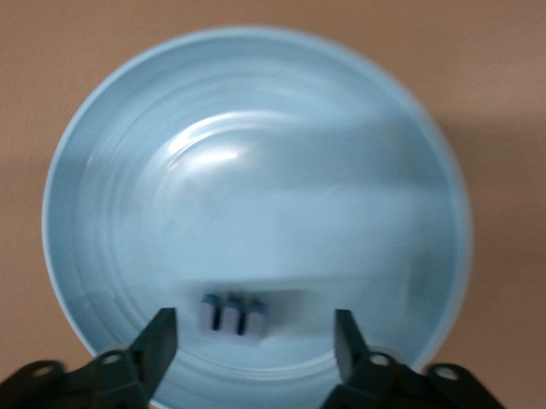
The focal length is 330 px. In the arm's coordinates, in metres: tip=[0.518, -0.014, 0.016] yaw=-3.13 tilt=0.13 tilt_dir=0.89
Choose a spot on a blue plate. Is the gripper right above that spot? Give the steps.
Blue plate: pixel (111, 170)
Where the gripper would land: (258, 318)
Error right in the image ≈ -0.075 m
Error up in the image ≈ 0.081 m
Image right, in the arm's axes = (cos(yaw), sin(yaw)) = (cos(-3.13), sin(-3.13)) = (-1.000, -0.012)
Image up, in the arm's axes = (-sin(yaw), cos(yaw)) = (0.012, -1.000)
Move = error right × image right + error up × image up = -0.075 × (-1.000, -0.012) + 0.081 × (0.012, -1.000) = (0.076, -0.080) m
Target = tip + move = (0.518, -0.014) + (0.076, -0.080) = (0.594, -0.094) m
Length of the move = √(0.076² + (-0.080)²) = 0.110 m
Lined up (within 0.02 m)? 0.110 ≥ 0.02, so no
